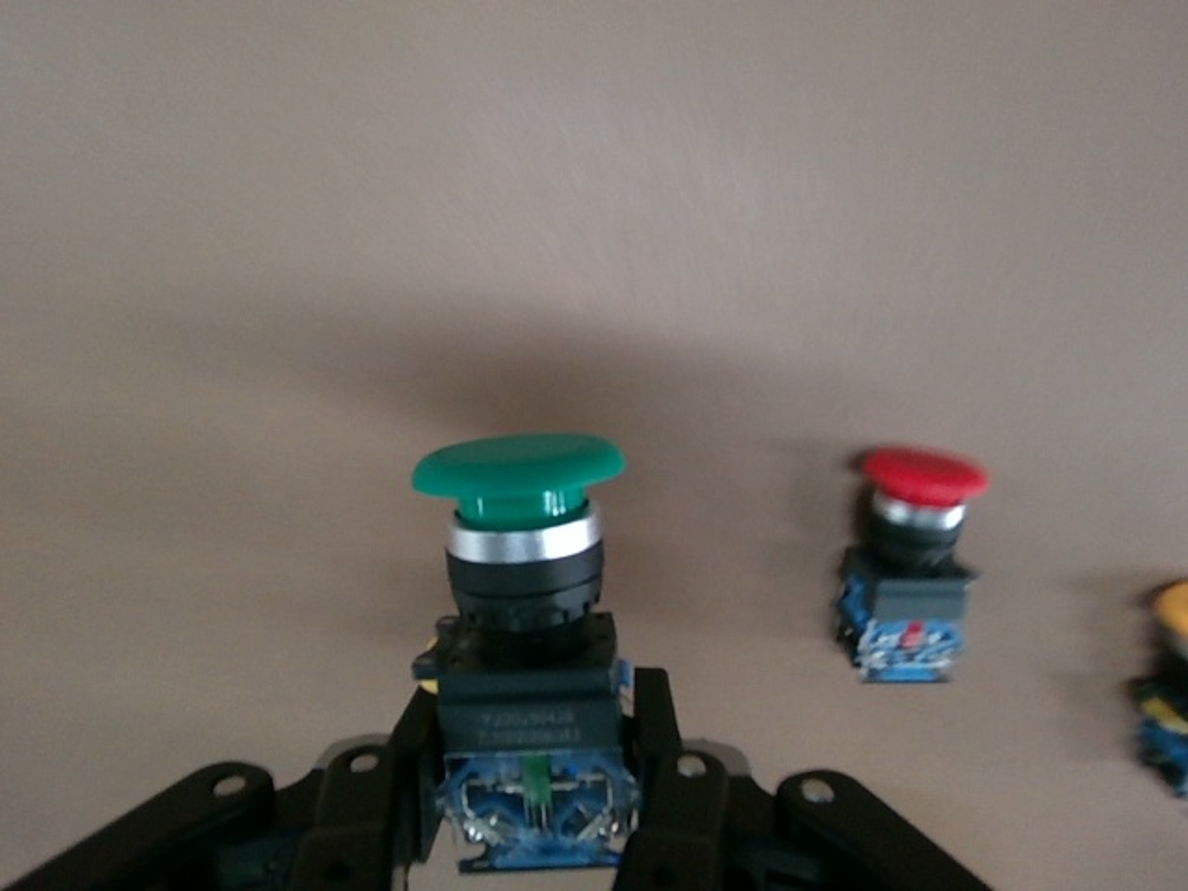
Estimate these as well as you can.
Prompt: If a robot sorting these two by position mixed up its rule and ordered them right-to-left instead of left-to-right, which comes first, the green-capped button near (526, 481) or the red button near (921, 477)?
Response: the red button

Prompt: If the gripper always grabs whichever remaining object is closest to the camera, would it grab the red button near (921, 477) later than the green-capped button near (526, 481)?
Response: yes

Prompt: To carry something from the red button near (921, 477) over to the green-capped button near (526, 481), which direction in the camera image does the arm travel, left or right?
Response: left

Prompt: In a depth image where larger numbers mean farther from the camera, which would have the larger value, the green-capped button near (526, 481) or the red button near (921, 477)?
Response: the red button

